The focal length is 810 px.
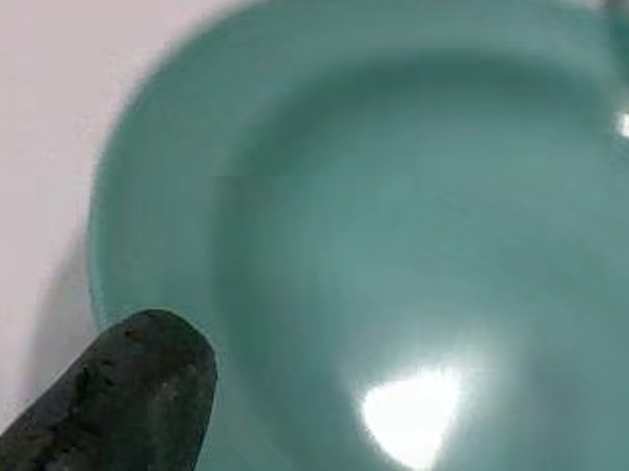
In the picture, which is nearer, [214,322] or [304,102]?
[214,322]

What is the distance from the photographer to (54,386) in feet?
0.268

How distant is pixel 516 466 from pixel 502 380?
0.021 meters

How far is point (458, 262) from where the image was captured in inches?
7.89

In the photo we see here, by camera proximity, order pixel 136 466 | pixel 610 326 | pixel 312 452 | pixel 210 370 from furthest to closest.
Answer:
pixel 610 326
pixel 312 452
pixel 210 370
pixel 136 466

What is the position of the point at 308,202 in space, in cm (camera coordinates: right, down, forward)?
(-0.1, -0.8, 19.6)

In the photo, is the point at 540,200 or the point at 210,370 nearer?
the point at 210,370

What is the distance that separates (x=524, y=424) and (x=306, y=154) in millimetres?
84

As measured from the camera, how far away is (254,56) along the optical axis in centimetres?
20.2

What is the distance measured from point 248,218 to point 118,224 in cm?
3.3

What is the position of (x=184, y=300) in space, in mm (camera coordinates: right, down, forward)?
(-25, 13, 160)

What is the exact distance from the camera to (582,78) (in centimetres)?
23.9

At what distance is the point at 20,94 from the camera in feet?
0.687

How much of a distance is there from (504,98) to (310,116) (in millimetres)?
63

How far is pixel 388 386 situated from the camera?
0.564 ft

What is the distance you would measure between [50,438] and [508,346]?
13.2 cm

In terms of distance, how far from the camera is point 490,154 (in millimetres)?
224

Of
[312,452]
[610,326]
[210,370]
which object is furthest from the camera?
[610,326]

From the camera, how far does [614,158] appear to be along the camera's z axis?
23.2 centimetres

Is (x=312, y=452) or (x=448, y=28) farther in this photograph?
(x=448, y=28)

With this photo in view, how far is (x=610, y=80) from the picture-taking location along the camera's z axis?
0.239 m

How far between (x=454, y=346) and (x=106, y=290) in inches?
3.08

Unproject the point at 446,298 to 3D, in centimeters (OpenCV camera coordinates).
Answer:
(3.2, 1.5, 19.2)
